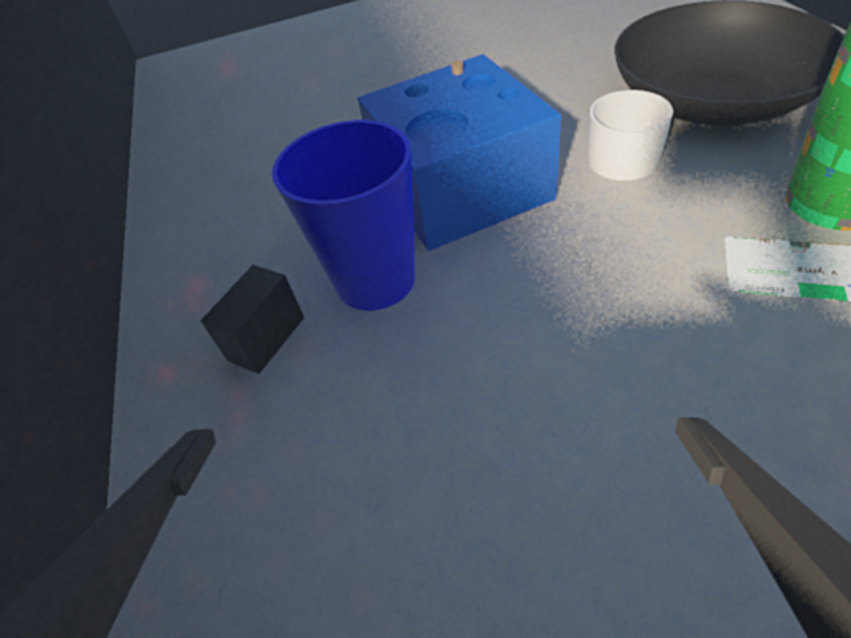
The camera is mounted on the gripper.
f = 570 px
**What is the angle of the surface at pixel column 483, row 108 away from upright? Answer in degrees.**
90 deg.

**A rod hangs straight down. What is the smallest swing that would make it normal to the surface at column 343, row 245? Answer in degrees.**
83 deg.

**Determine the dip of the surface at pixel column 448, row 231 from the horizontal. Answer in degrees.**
90 deg.

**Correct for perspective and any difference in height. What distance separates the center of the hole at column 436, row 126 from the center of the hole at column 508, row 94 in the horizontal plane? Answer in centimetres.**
6.5 centimetres.

